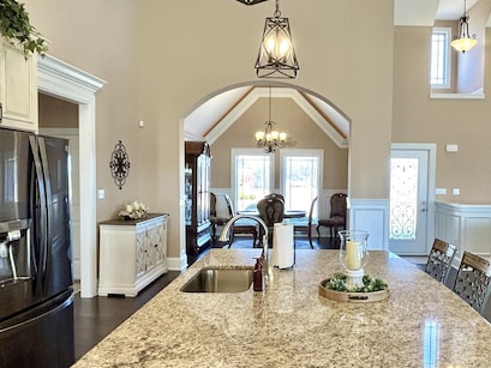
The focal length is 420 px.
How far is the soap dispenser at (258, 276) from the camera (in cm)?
195.8
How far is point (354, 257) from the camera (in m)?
1.906
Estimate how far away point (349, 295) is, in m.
1.812
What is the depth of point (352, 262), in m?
1.918
